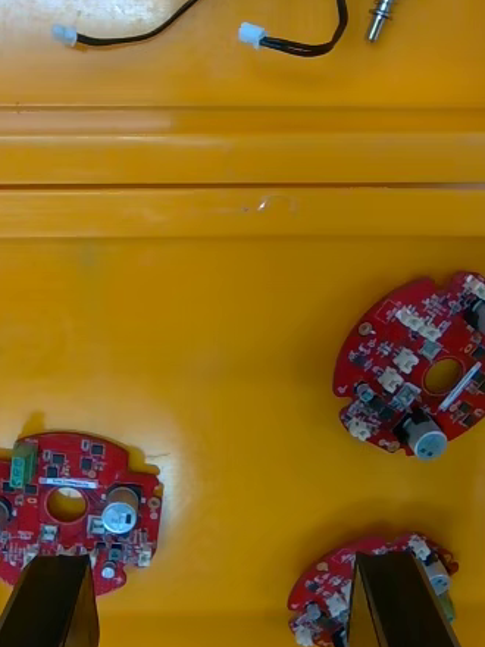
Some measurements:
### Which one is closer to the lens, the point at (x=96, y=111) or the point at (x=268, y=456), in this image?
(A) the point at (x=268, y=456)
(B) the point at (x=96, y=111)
(B) the point at (x=96, y=111)

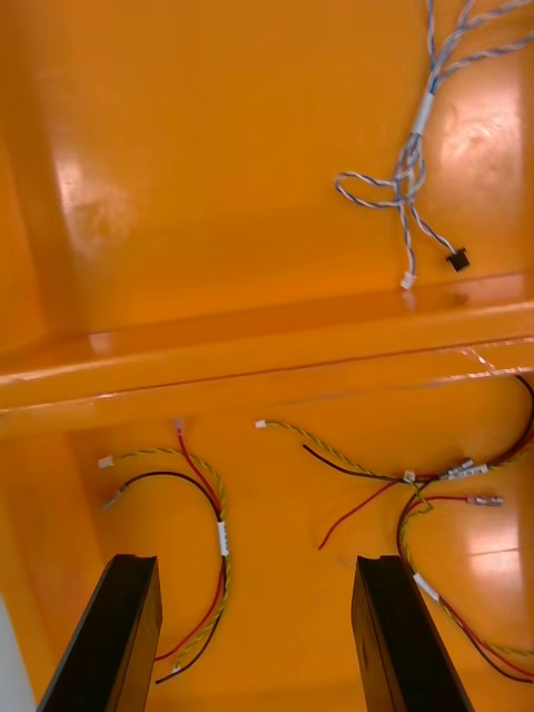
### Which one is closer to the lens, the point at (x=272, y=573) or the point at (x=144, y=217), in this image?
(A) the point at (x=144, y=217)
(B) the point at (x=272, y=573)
(A) the point at (x=144, y=217)

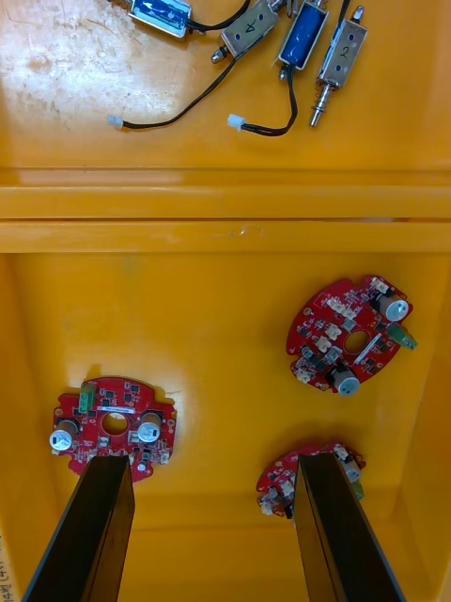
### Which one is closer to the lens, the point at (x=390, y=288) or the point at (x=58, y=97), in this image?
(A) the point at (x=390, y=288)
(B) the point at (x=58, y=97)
(B) the point at (x=58, y=97)

